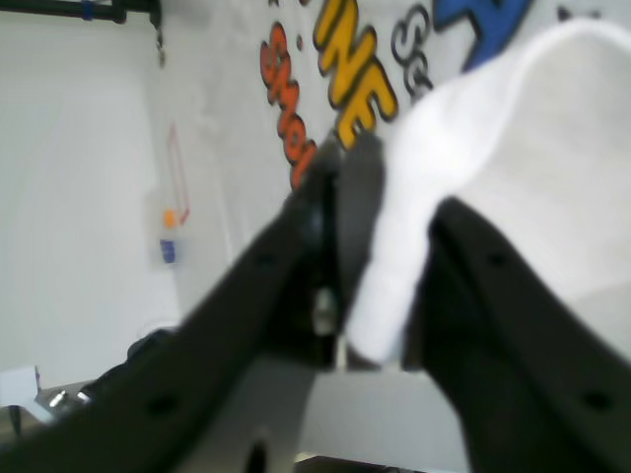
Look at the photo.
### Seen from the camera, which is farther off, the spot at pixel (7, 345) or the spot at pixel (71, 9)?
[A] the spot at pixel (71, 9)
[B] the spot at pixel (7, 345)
B

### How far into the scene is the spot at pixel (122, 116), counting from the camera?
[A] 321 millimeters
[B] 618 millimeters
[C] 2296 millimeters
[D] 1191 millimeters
D

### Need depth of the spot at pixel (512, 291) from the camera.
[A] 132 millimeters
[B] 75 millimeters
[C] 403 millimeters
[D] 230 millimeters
B

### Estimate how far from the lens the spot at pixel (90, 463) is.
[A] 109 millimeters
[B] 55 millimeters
B

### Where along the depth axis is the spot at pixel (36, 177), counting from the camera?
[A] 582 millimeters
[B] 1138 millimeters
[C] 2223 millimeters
B

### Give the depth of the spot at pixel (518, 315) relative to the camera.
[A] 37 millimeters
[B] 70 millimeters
B

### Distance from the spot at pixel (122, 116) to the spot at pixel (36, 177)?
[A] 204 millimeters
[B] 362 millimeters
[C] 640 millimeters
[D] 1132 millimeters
A

